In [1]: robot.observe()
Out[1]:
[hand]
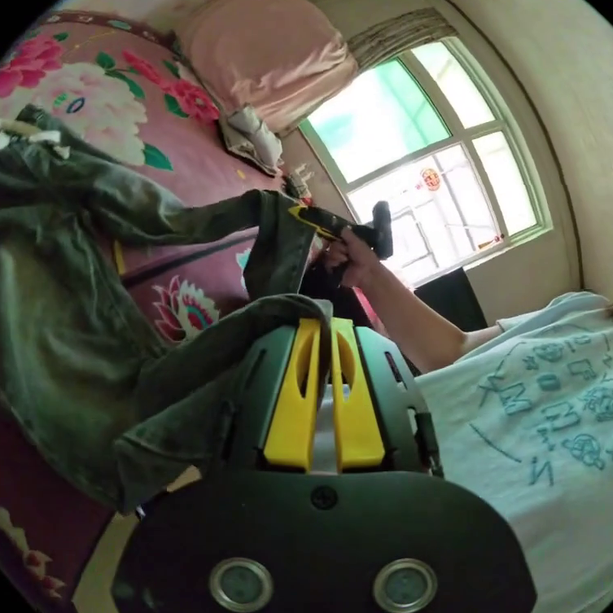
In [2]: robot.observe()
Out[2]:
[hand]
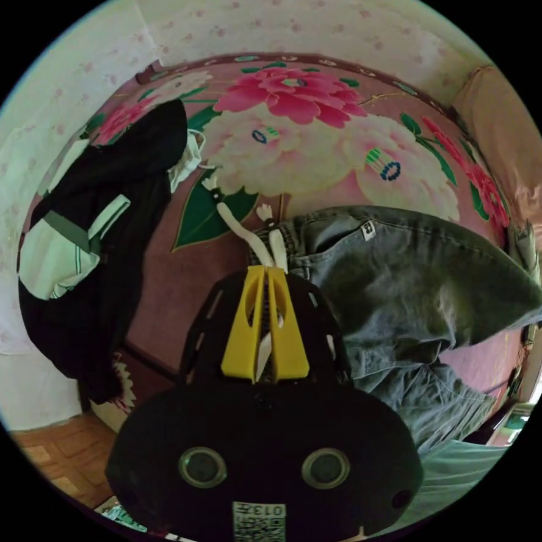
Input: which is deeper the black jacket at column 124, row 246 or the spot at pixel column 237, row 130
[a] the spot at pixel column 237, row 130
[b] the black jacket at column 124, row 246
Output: a
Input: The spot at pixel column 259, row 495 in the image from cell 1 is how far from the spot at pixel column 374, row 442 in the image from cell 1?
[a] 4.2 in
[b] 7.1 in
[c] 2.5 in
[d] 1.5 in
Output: d
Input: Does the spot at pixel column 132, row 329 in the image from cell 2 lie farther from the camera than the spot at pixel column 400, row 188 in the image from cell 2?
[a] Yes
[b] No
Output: b
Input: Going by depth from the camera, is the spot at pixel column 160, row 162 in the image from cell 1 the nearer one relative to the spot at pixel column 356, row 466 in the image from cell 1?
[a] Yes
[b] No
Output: b
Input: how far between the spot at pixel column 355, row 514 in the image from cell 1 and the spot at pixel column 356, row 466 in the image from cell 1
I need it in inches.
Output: 0.7 in.
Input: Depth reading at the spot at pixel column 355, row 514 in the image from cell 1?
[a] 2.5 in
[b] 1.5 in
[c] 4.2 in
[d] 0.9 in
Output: b
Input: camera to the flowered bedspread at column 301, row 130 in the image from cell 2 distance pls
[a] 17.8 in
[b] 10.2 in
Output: a
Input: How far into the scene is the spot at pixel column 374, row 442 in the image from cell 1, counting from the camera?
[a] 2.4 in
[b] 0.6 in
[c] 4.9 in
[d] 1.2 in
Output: a
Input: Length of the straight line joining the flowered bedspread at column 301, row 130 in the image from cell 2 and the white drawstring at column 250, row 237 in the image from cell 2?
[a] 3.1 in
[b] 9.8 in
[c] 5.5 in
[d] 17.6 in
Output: d
